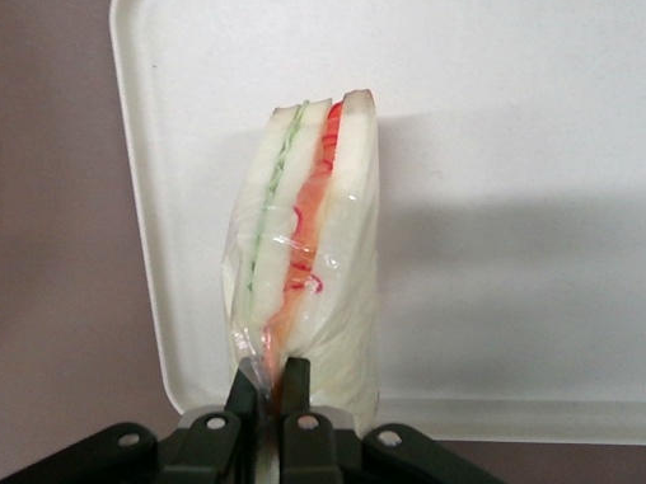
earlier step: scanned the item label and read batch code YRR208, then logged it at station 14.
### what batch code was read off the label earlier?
batch code YRR208

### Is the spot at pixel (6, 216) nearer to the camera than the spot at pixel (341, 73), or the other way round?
the spot at pixel (341, 73)

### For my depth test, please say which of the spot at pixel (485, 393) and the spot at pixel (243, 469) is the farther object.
the spot at pixel (485, 393)

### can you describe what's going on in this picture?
a black gripper is holding a sandwich in clear plastic wrap over a white tray. the sandwich has white bread with a green layer and a reddish-orange layer inside. the tray sits on a plain brownish surface.

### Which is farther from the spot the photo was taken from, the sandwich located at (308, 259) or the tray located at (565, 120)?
the tray

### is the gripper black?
yes, the gripper is black.

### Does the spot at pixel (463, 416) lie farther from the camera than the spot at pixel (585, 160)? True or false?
true

